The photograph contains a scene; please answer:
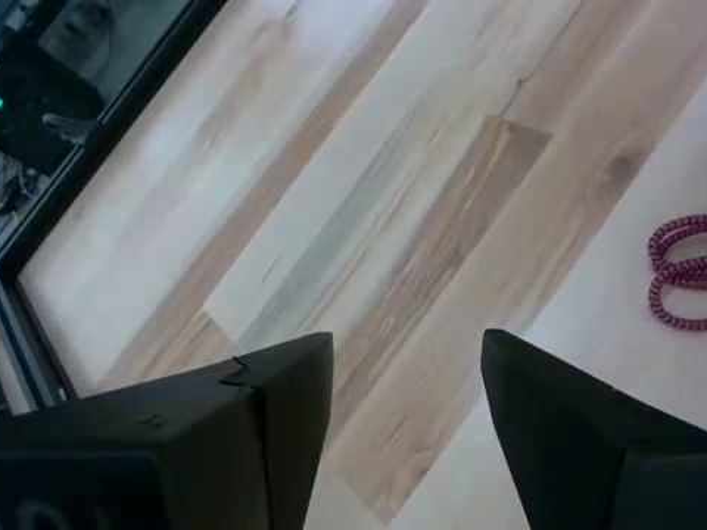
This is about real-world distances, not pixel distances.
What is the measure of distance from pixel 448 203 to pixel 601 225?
7.6 cm

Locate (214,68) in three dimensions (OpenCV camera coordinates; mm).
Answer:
(-124, -174, 426)

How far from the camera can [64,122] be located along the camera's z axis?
456 millimetres

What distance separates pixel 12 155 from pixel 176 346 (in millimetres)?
2996

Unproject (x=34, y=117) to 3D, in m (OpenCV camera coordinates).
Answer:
(-1.707, -0.791, 2.568)

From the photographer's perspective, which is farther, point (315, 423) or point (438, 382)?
point (438, 382)

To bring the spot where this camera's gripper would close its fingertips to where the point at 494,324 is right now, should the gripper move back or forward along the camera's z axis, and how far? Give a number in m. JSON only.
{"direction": "forward", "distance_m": 0.110}

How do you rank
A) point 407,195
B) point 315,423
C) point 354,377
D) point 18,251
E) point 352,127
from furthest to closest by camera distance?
point 18,251, point 352,127, point 407,195, point 354,377, point 315,423

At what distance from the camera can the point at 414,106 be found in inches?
11.55

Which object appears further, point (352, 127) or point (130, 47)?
point (130, 47)

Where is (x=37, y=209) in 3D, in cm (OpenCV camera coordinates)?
(-29.3, -5.1, 44.5)

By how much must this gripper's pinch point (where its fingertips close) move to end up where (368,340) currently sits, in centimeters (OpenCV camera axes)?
(-0.4, 1.9, 13.7)

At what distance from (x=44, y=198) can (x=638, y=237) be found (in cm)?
48.0

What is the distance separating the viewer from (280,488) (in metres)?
0.066

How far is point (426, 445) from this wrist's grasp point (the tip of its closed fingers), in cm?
12.1

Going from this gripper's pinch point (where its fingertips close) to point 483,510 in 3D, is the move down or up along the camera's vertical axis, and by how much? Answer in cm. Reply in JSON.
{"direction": "down", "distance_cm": 8.0}

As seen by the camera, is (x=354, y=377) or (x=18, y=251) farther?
(x=18, y=251)

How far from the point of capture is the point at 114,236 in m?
0.400

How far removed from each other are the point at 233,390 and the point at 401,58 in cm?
30.1

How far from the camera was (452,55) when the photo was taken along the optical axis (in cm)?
29.5

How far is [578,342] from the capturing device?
19.9cm

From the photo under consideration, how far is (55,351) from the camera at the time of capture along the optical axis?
376mm

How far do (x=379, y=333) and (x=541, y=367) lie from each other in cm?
16.5

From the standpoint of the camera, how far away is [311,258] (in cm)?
28.6

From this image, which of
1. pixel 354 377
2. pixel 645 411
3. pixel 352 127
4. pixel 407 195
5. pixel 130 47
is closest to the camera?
pixel 645 411

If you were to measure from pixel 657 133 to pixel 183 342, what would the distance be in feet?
0.952

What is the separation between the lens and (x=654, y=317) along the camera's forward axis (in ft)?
0.619
